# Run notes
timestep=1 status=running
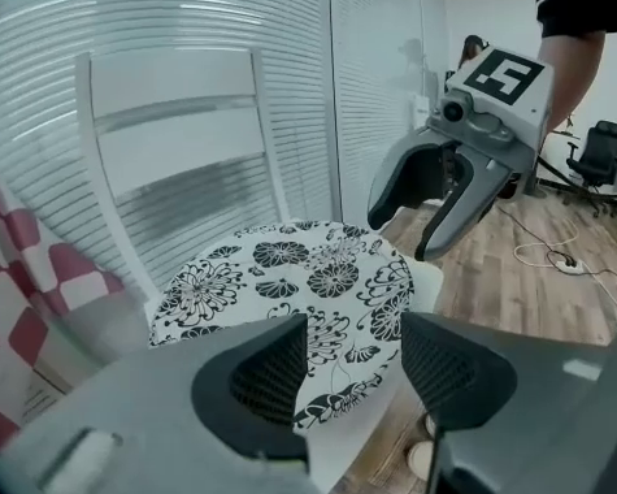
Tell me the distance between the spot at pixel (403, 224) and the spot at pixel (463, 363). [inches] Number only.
52.4
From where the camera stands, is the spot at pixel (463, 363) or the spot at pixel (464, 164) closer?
spot at pixel (463, 363)
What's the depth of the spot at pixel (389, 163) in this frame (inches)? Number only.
6.2
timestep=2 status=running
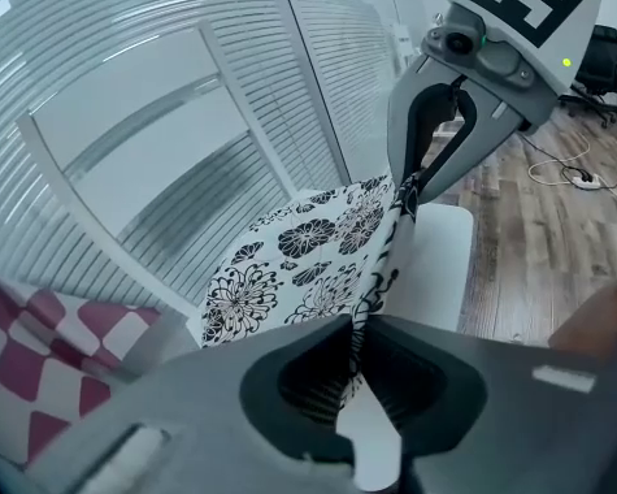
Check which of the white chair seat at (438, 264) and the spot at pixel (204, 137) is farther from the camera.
spot at pixel (204, 137)
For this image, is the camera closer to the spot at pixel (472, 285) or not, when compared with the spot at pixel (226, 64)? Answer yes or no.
no
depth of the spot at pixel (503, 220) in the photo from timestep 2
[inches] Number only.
23.0
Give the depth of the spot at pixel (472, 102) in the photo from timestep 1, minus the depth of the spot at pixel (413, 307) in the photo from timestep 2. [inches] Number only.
-4.3
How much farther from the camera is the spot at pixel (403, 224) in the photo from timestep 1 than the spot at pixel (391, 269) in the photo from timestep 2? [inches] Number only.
43.7
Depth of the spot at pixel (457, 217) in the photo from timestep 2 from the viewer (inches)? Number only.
9.8
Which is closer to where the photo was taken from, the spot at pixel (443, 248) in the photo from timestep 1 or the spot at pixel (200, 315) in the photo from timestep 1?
spot at pixel (443, 248) in the photo from timestep 1
